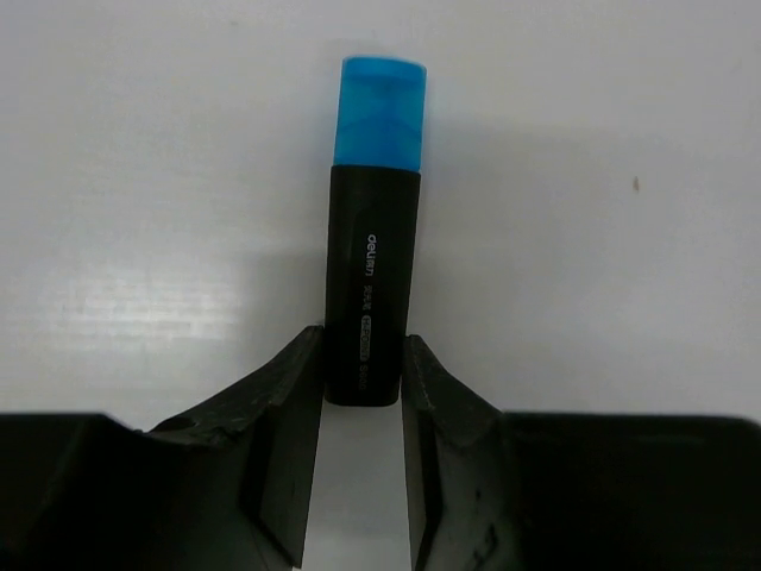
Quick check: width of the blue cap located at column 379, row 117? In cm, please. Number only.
2.5

